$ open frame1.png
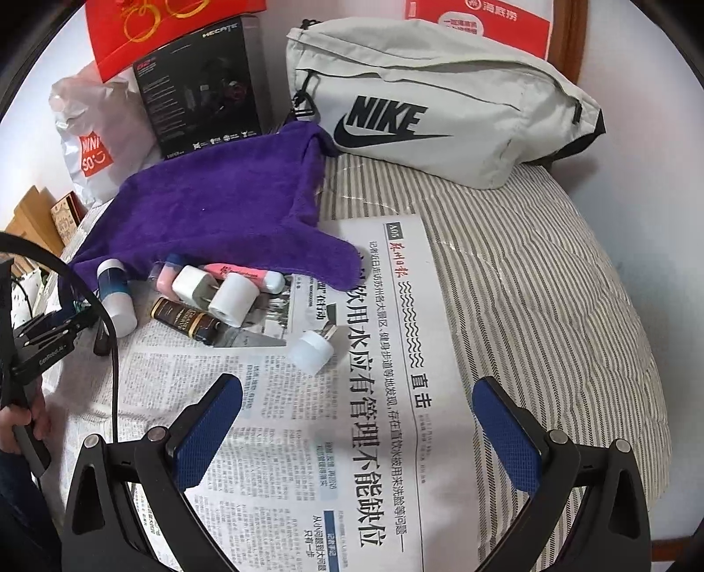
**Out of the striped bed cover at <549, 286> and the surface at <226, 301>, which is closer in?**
The surface at <226, 301>.

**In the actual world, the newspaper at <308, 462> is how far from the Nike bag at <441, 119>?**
31.8 centimeters.

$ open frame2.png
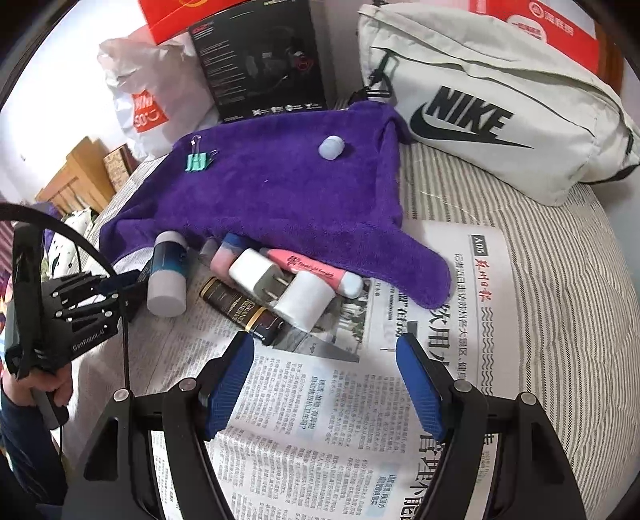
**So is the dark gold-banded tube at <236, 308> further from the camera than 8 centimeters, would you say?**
Yep.

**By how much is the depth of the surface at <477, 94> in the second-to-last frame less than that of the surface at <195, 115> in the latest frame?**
14.3 centimeters.

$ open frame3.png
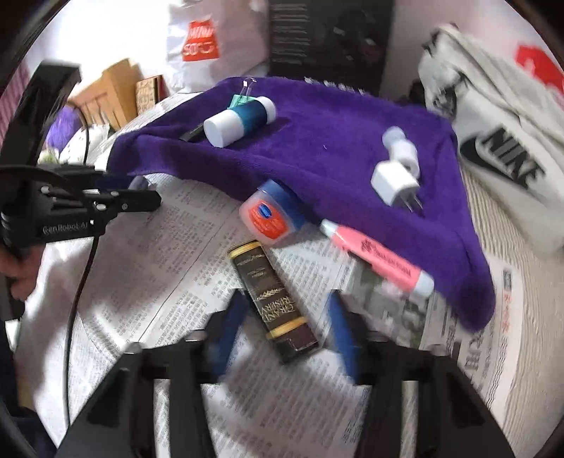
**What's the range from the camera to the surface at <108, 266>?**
13.2 centimeters.

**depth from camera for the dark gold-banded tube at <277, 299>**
11.6 centimeters.

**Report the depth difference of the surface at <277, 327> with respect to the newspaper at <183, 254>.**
-3.5 centimeters.

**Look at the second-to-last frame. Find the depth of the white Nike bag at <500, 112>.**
15.6 centimeters.

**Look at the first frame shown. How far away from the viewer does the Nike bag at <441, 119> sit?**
22.6 centimeters.

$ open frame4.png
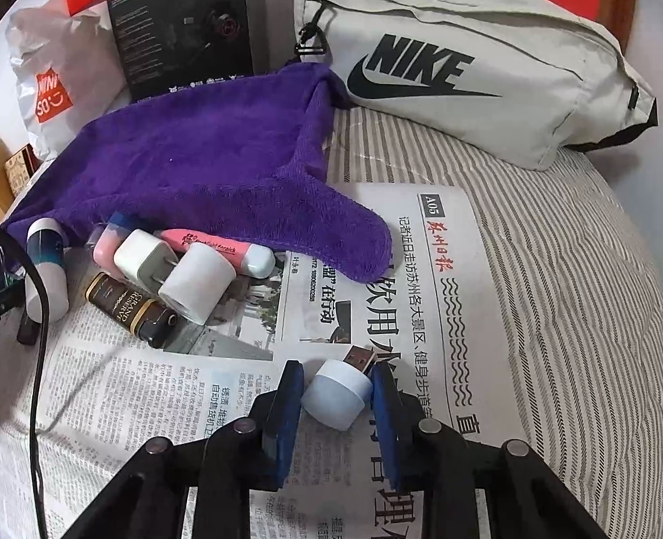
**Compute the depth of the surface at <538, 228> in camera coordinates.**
18.1 centimeters.

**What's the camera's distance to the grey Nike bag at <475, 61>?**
17.6 centimeters.

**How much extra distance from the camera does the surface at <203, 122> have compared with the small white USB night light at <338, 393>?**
16.5 centimeters.

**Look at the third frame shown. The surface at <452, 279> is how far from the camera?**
11.0 centimeters.

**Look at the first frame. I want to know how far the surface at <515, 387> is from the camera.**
15.9 centimeters.

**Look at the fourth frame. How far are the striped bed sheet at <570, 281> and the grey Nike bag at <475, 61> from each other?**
18.7 centimeters.

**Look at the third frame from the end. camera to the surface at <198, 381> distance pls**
7.2 centimeters.

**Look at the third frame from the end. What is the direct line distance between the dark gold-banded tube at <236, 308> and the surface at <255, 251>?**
4.5 centimeters.

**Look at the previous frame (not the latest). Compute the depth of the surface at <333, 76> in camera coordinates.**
28.9 centimeters.

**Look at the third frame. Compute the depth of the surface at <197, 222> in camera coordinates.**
15.9 centimeters.

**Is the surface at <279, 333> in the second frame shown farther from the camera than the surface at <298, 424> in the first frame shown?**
Yep.

